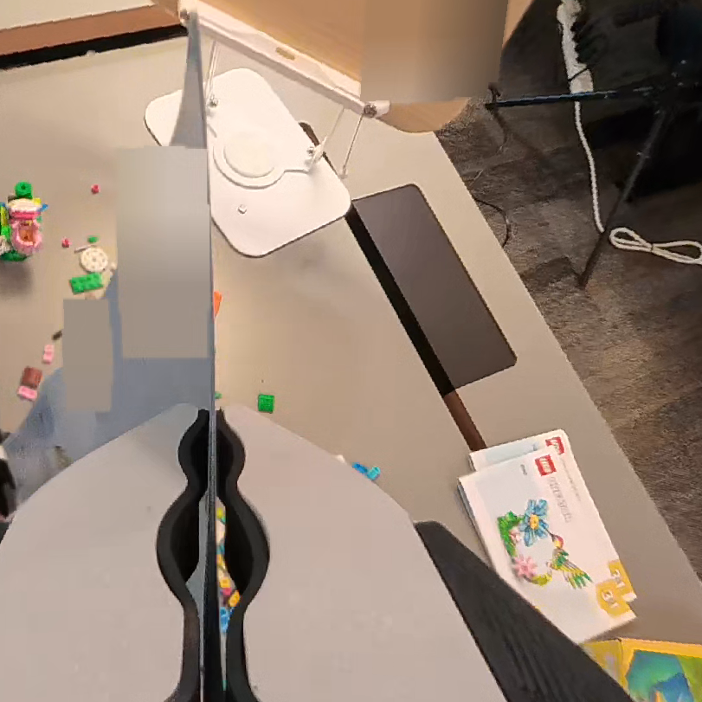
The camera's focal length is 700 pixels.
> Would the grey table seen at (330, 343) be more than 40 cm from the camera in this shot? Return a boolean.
True
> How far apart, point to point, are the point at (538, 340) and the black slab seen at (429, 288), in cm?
14.4
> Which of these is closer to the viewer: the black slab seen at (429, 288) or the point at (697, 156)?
black slab seen at (429, 288)
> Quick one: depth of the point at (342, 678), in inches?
2.7
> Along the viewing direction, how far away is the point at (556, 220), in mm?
2061
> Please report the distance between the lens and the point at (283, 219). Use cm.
82.4
